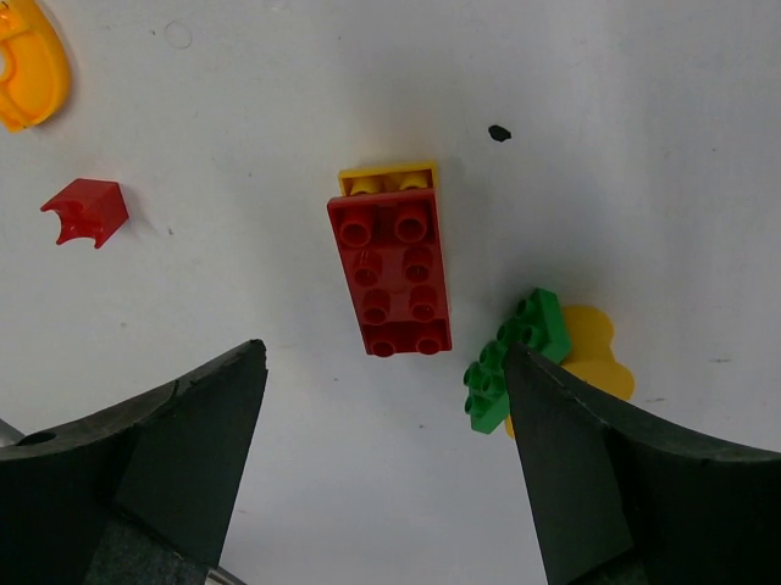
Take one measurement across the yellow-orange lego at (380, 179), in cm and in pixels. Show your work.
Actual size ≈ 3.1 cm
Edges: (339, 184), (436, 173)
Size in the image = sqrt((436 - 339)^2 + (184 - 173)^2) = 98 px
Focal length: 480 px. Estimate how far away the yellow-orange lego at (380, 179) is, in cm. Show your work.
Distance = focal length * actual size / size in the image = 480 * 3.1 / 98 = 15.2 cm
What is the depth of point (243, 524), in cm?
37.2
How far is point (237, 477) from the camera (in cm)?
12.1
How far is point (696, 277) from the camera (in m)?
0.192
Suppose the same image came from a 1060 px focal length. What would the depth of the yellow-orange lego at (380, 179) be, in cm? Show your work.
Distance = focal length * actual size / size in the image = 1060 * 3.1 / 98 = 33.5 cm
